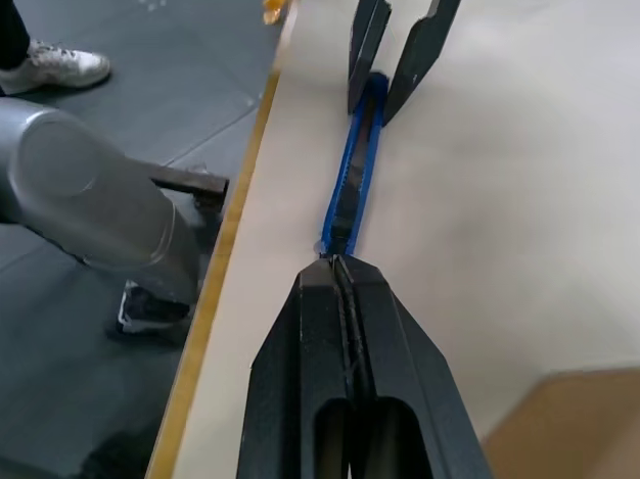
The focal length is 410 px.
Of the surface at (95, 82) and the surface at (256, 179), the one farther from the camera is the surface at (95, 82).
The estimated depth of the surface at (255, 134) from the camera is 18 centimeters.
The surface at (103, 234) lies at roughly 35 centimeters from the camera.
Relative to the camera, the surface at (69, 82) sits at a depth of 100 centimeters.
